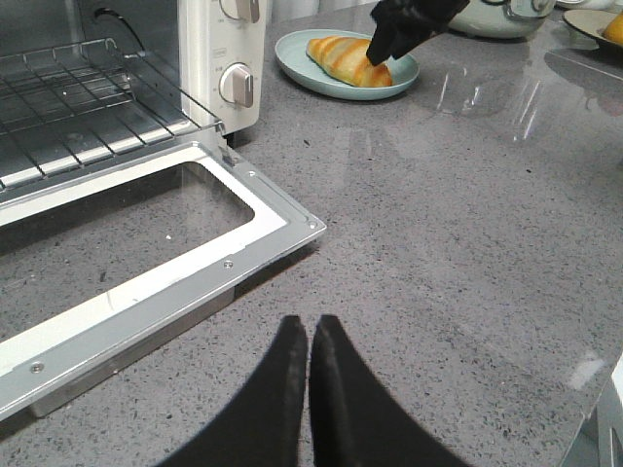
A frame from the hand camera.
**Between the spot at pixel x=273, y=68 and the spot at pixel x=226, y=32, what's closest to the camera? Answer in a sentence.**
Between the spot at pixel x=226, y=32 and the spot at pixel x=273, y=68, the nearer to the camera turns out to be the spot at pixel x=226, y=32.

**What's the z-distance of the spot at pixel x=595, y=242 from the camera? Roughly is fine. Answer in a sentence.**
From the lens, the spot at pixel x=595, y=242 is about 17 inches away.

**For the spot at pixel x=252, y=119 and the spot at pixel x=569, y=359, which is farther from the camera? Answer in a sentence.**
Of the spot at pixel x=252, y=119 and the spot at pixel x=569, y=359, the camera is farther from the spot at pixel x=252, y=119.

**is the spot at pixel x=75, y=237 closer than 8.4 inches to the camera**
No.

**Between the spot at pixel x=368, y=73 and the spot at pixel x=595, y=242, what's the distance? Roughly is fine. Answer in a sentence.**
The 3D distance between the spot at pixel x=368, y=73 and the spot at pixel x=595, y=242 comes to 13 inches.

